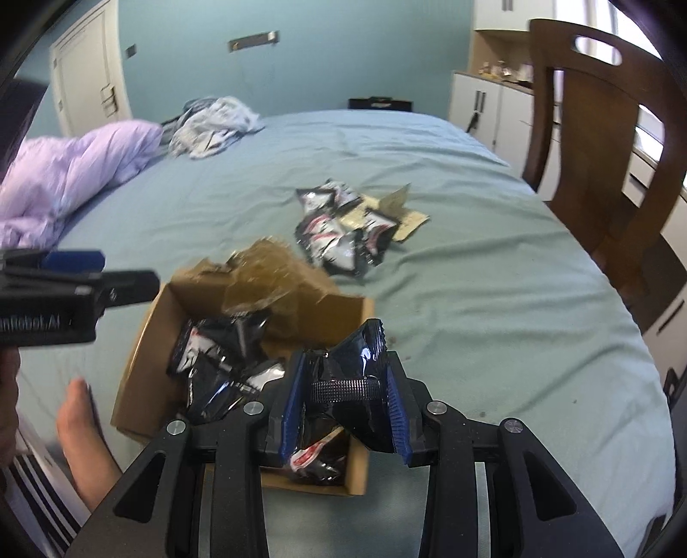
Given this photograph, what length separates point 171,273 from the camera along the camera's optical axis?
11.53 inches

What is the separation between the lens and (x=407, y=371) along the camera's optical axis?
217 mm

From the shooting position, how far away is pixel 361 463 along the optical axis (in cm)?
11.7

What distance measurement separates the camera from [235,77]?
1.217 m

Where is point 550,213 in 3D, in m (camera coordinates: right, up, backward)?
(0.418, 0.158, -0.395)

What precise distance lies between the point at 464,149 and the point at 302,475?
29.09 inches

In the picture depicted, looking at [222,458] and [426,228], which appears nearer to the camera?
[222,458]

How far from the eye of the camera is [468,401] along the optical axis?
194mm

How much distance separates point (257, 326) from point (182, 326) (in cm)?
8.3

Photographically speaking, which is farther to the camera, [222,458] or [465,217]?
[465,217]

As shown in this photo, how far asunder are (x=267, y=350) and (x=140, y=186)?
2.081 ft

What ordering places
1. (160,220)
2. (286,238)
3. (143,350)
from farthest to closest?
1. (160,220)
2. (286,238)
3. (143,350)

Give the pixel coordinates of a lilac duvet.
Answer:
(77, 171)

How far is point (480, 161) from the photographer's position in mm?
518

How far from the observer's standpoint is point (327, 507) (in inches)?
5.81

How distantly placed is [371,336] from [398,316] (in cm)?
14.1

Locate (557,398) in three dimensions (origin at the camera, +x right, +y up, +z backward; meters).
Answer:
(0.210, -0.105, -0.179)

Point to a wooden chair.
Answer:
(600,150)

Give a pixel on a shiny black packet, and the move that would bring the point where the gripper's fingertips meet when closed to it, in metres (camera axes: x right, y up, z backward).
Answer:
(358, 356), offset (0.006, 0.008, 0.015)

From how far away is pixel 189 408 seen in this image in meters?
0.148
